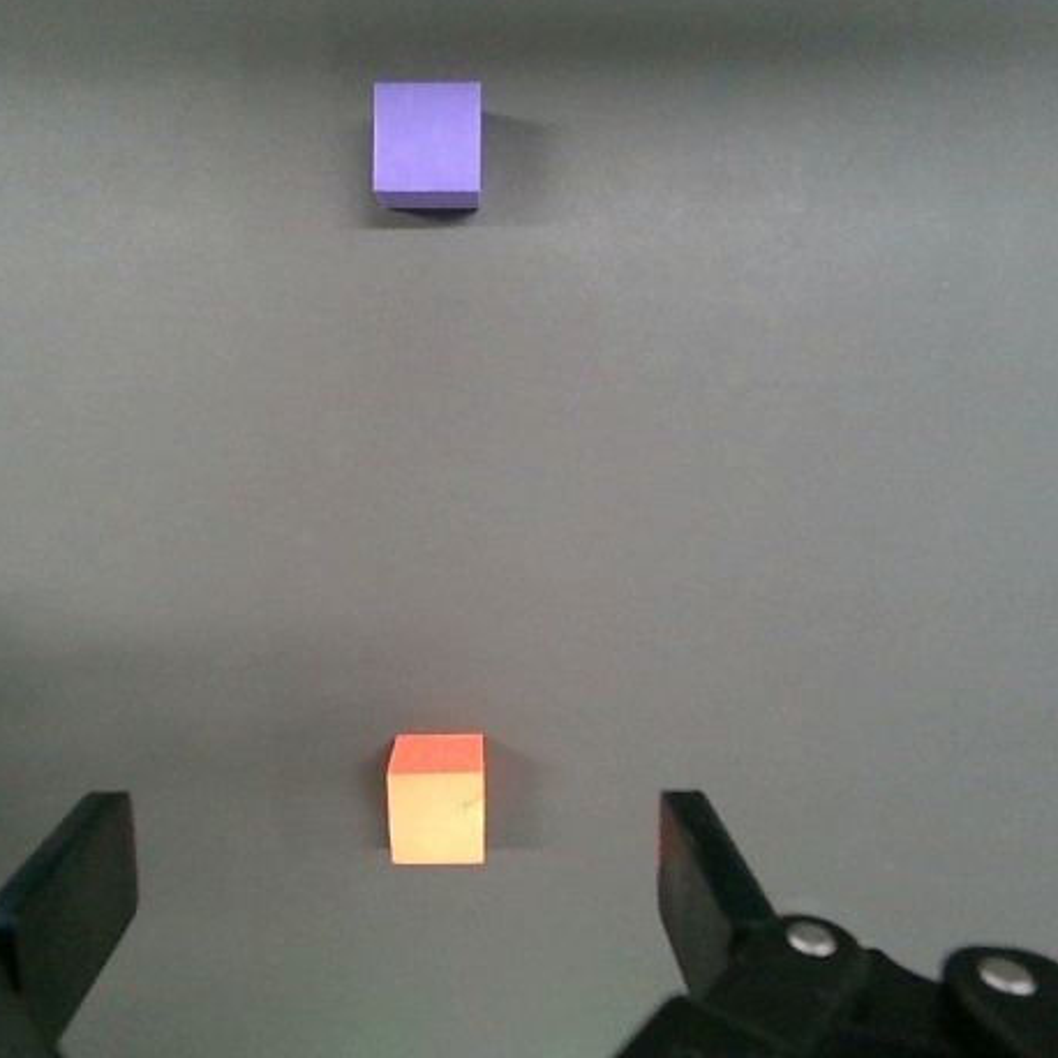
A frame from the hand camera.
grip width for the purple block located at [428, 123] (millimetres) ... 61
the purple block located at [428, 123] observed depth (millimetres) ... 520
